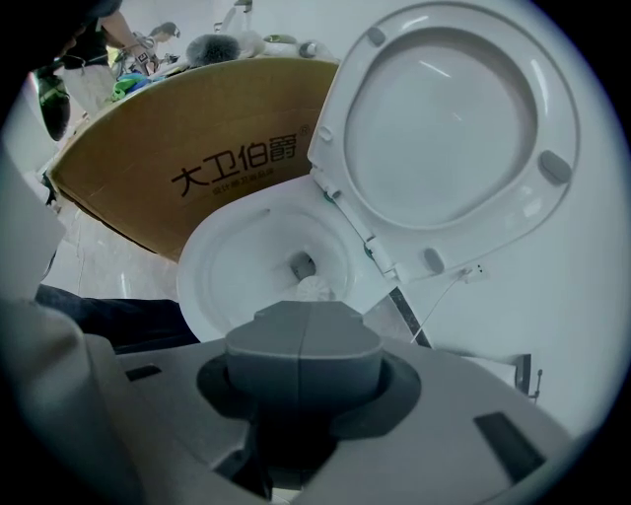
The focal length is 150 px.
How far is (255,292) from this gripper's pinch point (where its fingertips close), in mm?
350

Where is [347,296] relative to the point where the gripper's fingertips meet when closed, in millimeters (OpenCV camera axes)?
(79, 31, 188)

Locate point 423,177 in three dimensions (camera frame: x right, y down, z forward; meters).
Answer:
(0.153, -0.107, 0.163)

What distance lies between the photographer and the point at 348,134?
21.4 cm

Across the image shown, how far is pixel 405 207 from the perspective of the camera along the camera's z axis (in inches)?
8.06

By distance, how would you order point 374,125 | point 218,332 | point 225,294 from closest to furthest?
point 374,125, point 218,332, point 225,294

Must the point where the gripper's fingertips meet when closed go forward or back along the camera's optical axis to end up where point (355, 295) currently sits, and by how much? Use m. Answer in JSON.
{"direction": "forward", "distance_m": 0.184}

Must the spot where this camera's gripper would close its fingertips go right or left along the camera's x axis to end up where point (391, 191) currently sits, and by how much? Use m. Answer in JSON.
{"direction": "right", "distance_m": 0.136}

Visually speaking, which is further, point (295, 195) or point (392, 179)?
point (295, 195)

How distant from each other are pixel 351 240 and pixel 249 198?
0.831 ft

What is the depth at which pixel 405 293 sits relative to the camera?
1.965 feet

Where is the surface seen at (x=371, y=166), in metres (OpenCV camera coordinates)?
(0.100, -0.151, 0.221)

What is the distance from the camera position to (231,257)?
1.212 feet

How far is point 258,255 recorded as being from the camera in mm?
425

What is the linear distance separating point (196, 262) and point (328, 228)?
0.310 meters

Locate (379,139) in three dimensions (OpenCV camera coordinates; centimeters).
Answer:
(10.4, -18.0, 18.6)

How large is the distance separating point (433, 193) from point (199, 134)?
1.400 ft

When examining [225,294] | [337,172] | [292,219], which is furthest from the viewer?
[292,219]

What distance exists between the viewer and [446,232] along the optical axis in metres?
0.157

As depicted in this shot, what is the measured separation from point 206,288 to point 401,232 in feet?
1.311

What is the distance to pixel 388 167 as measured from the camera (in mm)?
199

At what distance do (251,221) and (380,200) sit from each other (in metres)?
0.303

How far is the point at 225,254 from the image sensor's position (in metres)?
0.353

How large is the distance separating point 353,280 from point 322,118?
0.332m

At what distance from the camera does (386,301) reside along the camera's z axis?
696 millimetres

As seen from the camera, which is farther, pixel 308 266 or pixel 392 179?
pixel 308 266

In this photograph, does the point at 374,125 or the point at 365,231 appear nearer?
the point at 374,125
